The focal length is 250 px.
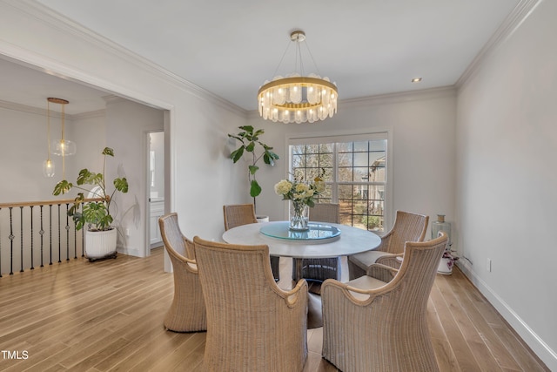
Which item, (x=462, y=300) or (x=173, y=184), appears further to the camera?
(x=173, y=184)

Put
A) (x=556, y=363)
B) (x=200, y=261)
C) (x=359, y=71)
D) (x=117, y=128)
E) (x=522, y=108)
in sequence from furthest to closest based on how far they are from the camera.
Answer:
1. (x=117, y=128)
2. (x=359, y=71)
3. (x=522, y=108)
4. (x=556, y=363)
5. (x=200, y=261)

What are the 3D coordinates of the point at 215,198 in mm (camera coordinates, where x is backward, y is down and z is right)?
(-4398, 210, -1090)

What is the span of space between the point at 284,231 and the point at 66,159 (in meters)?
5.99

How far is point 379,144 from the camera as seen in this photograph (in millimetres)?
4363

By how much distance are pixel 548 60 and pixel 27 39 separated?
12.9 ft

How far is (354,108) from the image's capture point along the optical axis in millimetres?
4441

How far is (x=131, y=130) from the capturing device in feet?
14.2

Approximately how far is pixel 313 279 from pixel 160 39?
10.4ft

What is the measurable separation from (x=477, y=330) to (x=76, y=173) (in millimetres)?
7540

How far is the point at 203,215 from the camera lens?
4.11m

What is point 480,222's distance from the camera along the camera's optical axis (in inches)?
115

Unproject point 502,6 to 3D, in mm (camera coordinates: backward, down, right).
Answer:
(-2080, -1464, 1830)

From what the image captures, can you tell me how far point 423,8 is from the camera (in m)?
2.09

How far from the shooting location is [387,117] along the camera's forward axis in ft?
13.9

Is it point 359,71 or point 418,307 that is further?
point 359,71

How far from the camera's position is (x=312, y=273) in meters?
3.17

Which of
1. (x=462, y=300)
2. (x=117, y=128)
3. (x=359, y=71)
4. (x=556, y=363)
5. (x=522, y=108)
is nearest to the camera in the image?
(x=556, y=363)

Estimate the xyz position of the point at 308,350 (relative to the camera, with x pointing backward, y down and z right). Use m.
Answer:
(-1.91, 1.24, 0.23)

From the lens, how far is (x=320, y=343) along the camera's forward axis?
1991mm

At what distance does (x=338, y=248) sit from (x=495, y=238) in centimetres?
187

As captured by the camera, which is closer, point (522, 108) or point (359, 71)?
point (522, 108)

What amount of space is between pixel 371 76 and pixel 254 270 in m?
3.22
